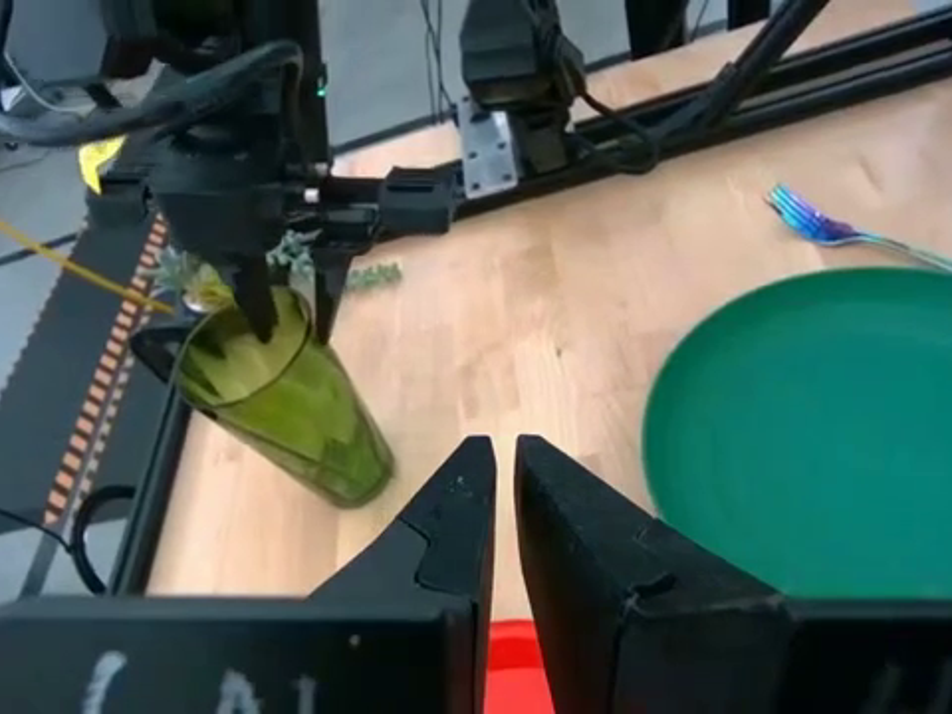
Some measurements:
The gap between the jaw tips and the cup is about 26 cm.
